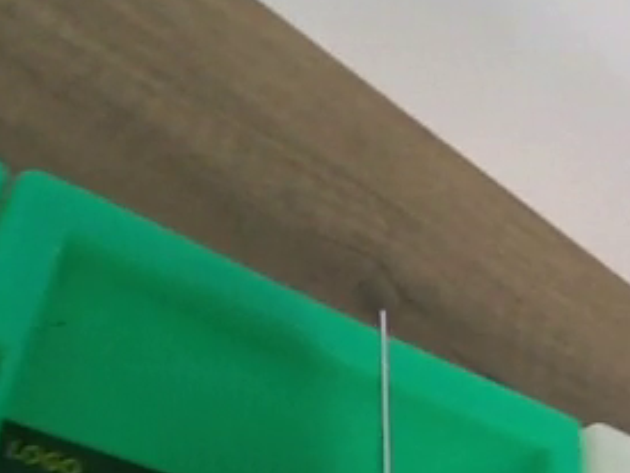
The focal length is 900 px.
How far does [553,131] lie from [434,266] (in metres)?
0.074

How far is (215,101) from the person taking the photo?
0.297 m

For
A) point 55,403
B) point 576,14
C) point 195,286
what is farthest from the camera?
point 576,14

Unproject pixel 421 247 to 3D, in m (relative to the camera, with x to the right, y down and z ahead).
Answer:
(0.037, 0.004, 0.310)

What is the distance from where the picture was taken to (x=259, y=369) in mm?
165

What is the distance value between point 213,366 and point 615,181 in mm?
225

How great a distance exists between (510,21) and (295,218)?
0.344 ft

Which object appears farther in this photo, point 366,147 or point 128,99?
point 366,147

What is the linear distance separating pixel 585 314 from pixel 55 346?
0.758 feet

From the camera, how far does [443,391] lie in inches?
6.58

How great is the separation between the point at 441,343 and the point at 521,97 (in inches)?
4.03

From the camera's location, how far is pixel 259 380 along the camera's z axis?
168 mm

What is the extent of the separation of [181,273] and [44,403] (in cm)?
5.1

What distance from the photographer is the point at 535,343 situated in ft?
1.029

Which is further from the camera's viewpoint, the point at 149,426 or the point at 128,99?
the point at 128,99

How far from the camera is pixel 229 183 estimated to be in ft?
0.919

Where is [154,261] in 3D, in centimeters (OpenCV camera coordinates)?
(-2.6, 0.4, 14.8)

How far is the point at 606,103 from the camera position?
32.2 centimetres

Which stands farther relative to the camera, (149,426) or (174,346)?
(149,426)

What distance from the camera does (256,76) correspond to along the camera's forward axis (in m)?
0.313

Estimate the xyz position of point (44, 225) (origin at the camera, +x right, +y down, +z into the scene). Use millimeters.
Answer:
(-41, -1, 141)

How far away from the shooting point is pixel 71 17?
0.284 metres

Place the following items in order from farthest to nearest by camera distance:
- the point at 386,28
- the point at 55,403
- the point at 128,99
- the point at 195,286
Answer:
1. the point at 386,28
2. the point at 128,99
3. the point at 55,403
4. the point at 195,286
